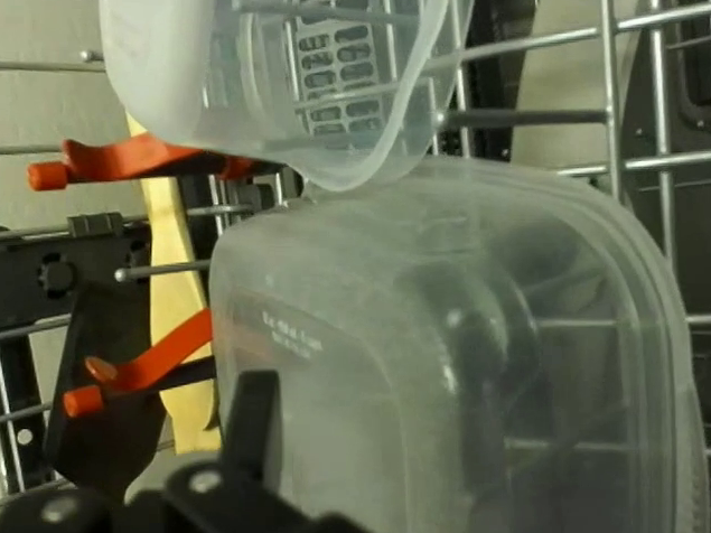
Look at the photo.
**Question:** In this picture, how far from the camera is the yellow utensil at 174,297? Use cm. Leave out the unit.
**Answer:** 41.1

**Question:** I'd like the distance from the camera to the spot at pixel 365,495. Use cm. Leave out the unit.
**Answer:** 21.9

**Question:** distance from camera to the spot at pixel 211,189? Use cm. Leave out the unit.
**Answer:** 40.3

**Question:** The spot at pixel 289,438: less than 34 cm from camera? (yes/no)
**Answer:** yes

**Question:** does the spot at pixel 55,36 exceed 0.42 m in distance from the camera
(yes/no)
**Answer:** yes

